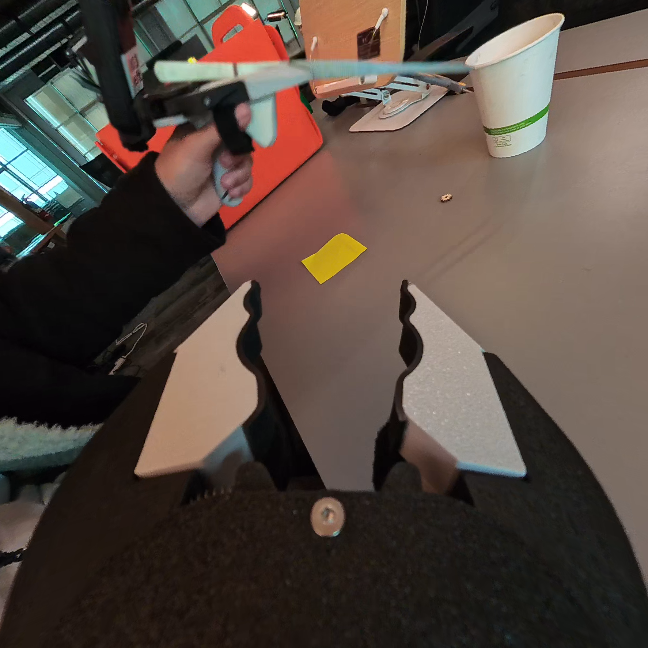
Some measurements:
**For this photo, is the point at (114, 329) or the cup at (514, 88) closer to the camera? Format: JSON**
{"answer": "cup at (514, 88)"}

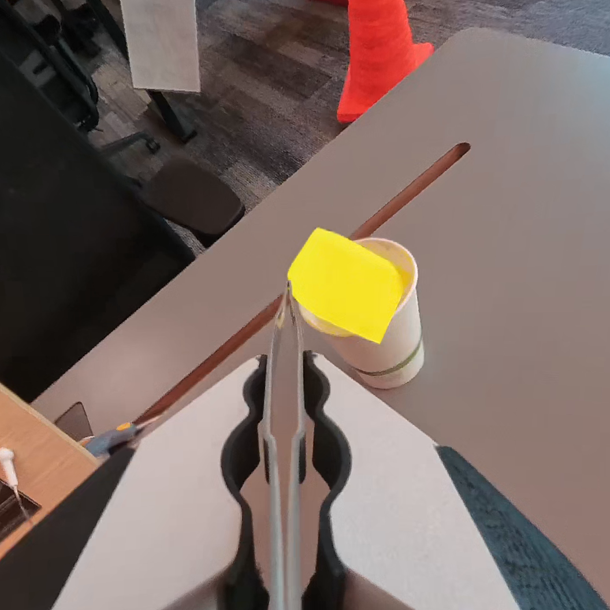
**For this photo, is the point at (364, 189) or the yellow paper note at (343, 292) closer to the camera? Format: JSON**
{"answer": "yellow paper note at (343, 292)"}

